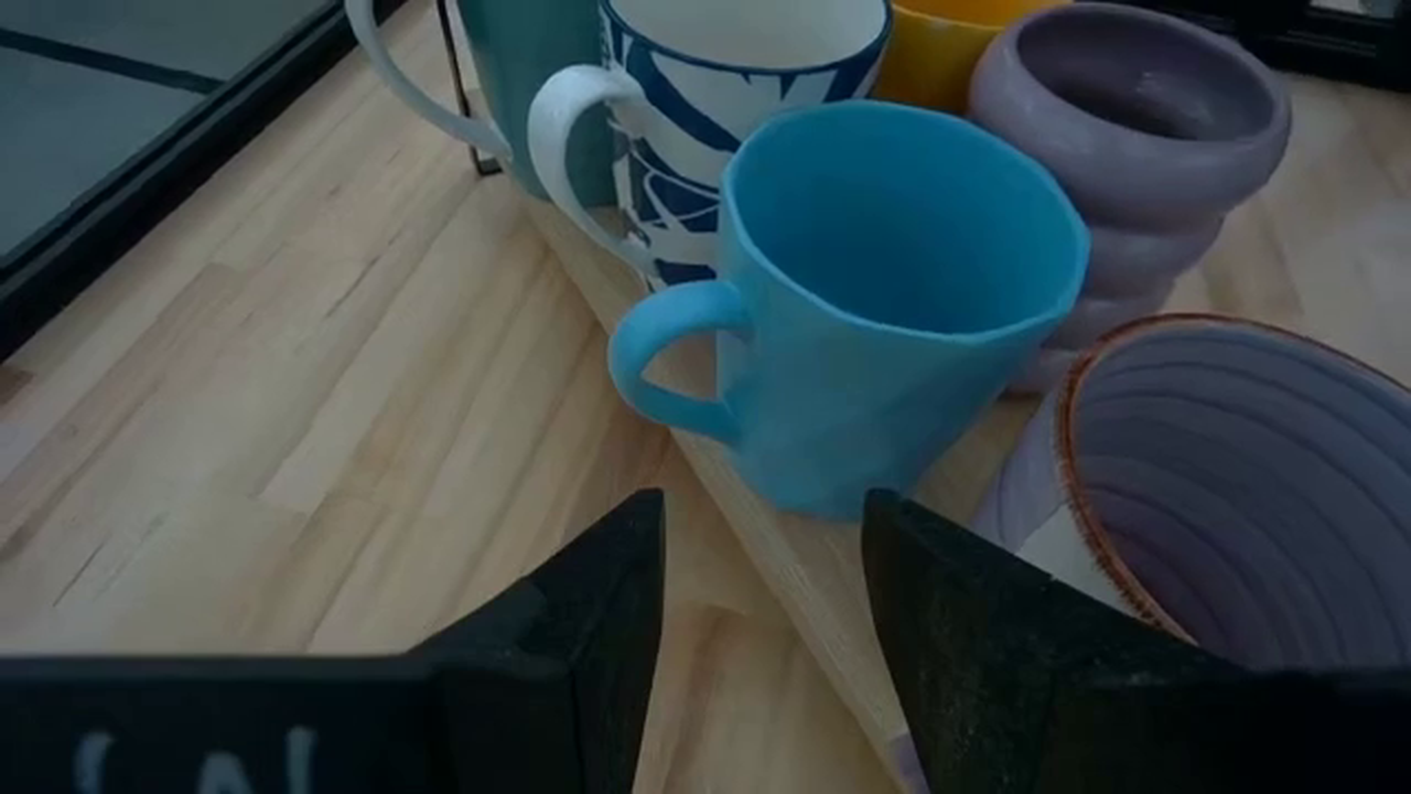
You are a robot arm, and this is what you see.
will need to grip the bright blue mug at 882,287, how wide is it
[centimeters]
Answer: Approximately 7.7 centimeters.
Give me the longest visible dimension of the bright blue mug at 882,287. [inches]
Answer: It measures roughly 4.6 inches.
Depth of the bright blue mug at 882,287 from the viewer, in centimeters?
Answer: Depth: 22.4 centimeters.
